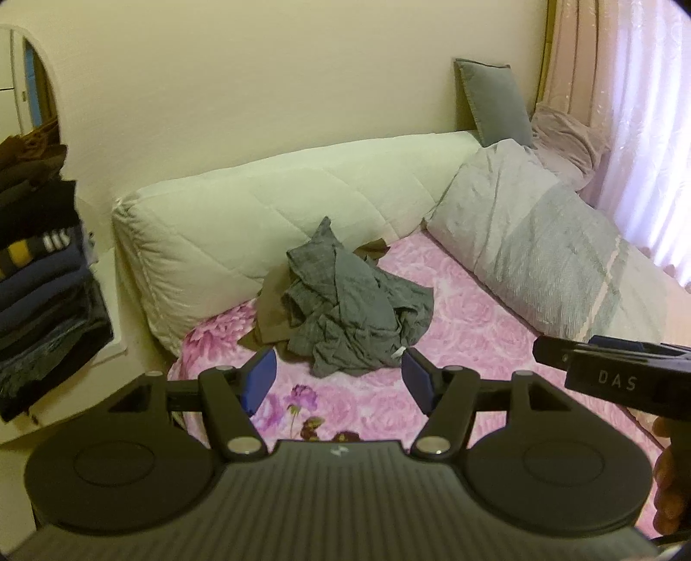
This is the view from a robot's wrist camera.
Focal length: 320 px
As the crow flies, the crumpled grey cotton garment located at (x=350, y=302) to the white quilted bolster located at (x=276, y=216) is 27.8 cm.
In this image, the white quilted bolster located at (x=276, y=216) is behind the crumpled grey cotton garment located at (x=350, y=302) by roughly 10.9 cm.
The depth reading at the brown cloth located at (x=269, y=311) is 66.1 cm.
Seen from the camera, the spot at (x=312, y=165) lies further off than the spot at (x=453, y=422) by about 71.2 cm.
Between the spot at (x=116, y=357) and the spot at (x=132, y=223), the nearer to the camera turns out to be the spot at (x=116, y=357).
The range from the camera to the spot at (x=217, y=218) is 66.3 cm.
